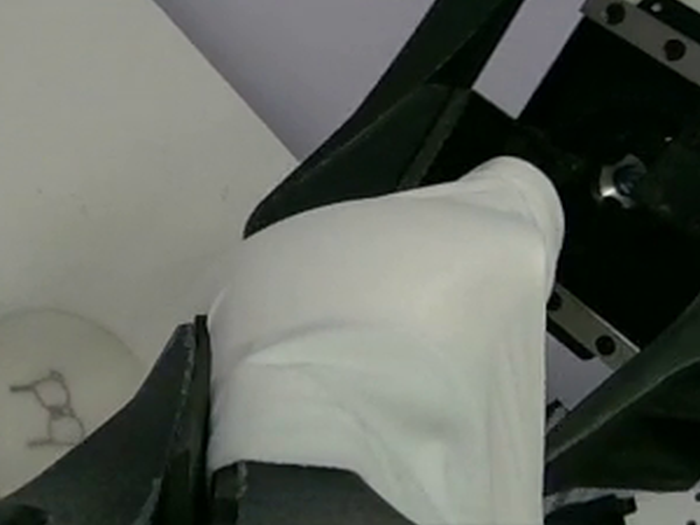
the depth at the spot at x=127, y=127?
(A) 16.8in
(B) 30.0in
B
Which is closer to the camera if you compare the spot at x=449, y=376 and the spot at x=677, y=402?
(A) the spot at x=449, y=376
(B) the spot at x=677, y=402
A
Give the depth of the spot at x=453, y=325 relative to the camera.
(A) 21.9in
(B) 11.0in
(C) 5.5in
C
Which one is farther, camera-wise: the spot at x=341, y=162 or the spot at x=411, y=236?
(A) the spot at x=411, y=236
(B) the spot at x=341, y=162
B
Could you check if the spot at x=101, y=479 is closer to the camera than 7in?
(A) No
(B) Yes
B
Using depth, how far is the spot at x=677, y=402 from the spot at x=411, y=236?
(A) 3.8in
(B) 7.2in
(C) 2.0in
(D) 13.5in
A
